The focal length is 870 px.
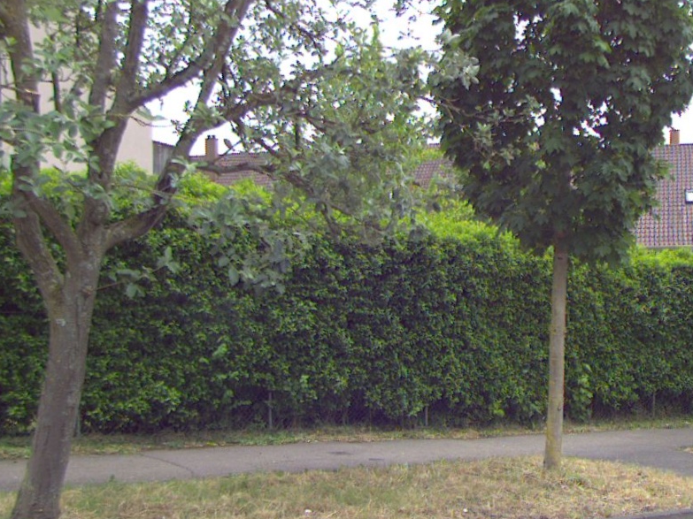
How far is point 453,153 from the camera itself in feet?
31.3

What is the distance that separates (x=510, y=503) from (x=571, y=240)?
2.54 metres

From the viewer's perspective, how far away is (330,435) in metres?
11.2

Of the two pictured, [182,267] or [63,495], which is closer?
[63,495]

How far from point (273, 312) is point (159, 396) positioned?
5.98 ft

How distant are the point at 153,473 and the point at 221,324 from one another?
3.06 meters

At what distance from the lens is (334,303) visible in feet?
38.6

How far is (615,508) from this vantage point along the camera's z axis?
7.43 meters

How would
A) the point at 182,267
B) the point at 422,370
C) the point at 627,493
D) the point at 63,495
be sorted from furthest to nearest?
the point at 422,370
the point at 182,267
the point at 627,493
the point at 63,495

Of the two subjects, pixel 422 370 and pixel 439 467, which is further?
pixel 422 370

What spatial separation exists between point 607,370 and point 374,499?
8394 millimetres

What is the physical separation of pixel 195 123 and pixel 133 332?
18.1 feet

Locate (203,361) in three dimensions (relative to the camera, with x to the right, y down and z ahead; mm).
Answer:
(-1753, 1208, 10764)

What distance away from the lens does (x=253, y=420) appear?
1123 cm

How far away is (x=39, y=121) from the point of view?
5.45m

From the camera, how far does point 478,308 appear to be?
1307 cm

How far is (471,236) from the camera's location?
12958 mm

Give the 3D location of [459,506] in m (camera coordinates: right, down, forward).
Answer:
(0.95, 1.99, 7.13)

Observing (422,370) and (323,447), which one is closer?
(323,447)

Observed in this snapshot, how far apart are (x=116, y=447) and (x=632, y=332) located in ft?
30.5

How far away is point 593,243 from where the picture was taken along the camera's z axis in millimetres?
8225

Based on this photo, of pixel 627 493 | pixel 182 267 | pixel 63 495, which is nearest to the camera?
pixel 63 495

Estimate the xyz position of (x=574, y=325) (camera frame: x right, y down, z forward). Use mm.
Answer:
(3736, 1045, 14039)
